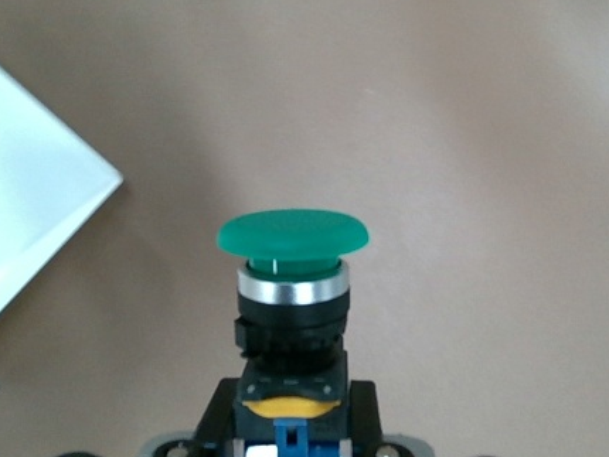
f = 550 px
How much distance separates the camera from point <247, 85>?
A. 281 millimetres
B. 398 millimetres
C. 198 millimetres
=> B. 398 millimetres
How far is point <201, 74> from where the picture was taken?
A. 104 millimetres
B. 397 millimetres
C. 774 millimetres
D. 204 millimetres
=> B. 397 millimetres
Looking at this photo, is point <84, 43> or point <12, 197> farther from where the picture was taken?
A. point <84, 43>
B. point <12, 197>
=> A. point <84, 43>
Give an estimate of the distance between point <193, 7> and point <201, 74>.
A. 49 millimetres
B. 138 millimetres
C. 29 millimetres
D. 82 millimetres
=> A. 49 millimetres
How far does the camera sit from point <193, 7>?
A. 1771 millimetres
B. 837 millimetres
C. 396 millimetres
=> C. 396 millimetres
